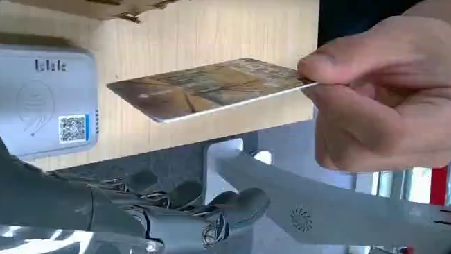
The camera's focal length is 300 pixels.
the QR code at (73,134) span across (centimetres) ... 2.2
